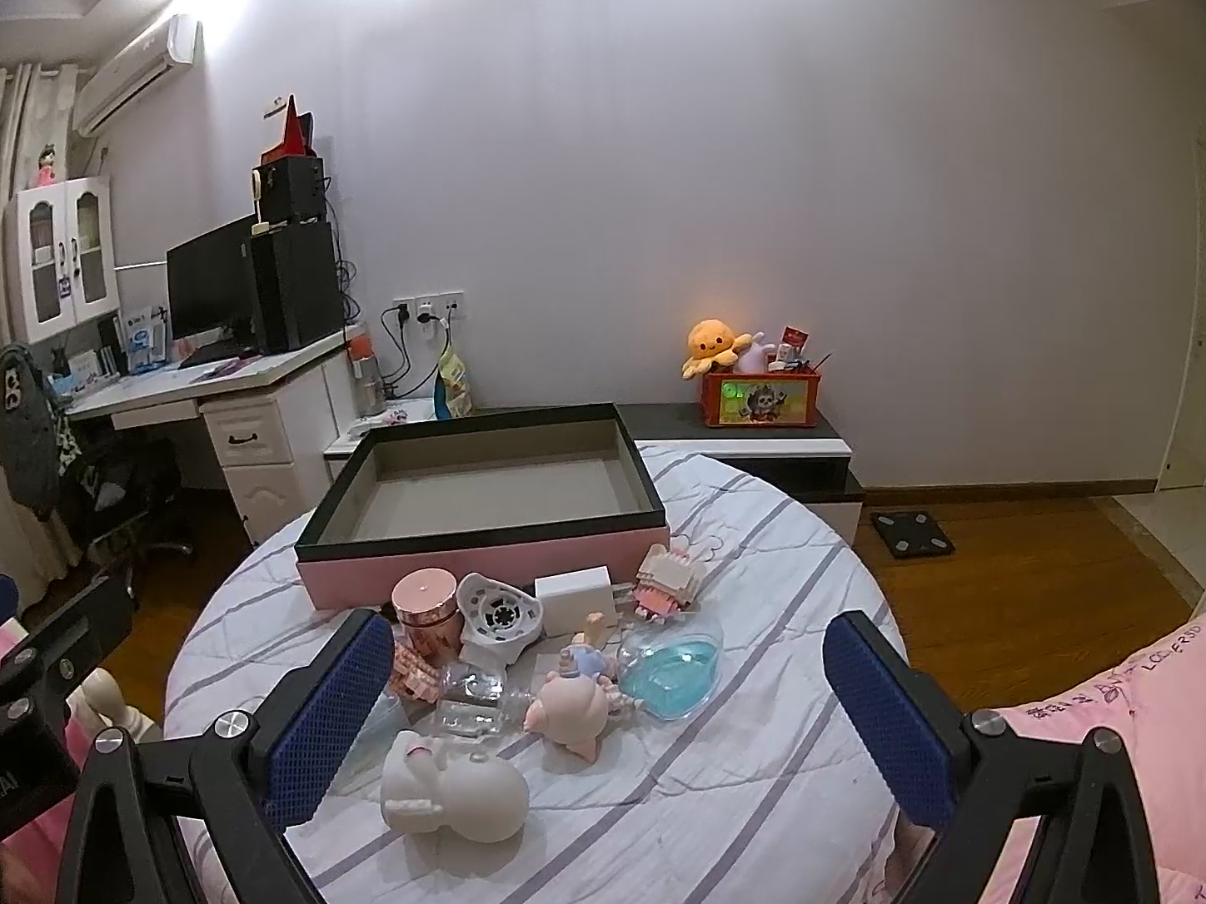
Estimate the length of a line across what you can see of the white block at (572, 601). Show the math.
True size ≈ 4.7 cm
Edge pixels: (542, 608), (613, 594)
Size in the image = √((613 − 542)² + (608 − 594)²) = 72 px
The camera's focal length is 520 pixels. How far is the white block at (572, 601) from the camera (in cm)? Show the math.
Distance from the camera = focal length × true size ÷ size in the image = 520 × 4.7 ÷ 72 = 33.9 cm
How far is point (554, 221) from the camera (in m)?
1.393
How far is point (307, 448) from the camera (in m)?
1.258
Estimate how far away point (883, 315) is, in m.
1.445
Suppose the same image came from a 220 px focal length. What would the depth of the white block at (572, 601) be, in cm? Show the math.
Distance from the camera = focal length × true size ÷ size in the image = 220 × 4.7 ÷ 72 = 14.4 cm
